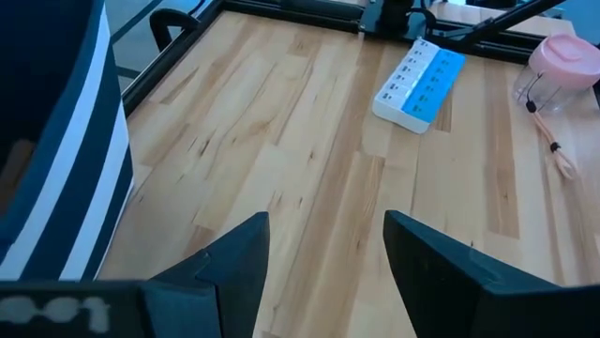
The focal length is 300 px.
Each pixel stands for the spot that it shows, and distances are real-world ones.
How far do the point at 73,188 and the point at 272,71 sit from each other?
40.6cm

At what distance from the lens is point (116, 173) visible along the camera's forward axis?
0.316 m

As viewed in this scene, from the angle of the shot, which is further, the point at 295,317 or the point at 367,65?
the point at 367,65

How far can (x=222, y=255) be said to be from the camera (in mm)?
71

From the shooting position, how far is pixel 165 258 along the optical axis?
14.11 inches

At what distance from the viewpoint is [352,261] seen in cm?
35.9

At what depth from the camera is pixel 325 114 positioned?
494 mm

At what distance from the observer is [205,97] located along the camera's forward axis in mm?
514

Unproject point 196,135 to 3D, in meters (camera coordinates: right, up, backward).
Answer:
(-0.162, 0.056, -0.465)

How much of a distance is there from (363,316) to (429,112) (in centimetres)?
30.4

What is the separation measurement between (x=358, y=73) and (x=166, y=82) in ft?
1.128

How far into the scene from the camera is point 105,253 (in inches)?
13.18

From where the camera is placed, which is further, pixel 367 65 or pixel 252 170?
pixel 367 65

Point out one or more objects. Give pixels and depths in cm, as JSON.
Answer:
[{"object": "pill organiser", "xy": [421, 81], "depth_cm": 48.9}]

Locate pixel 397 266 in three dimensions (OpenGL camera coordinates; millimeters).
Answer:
(30, -29, -94)

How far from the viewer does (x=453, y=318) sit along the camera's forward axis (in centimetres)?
6.7

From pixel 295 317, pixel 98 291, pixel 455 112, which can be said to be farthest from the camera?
pixel 455 112

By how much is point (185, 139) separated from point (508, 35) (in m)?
0.643
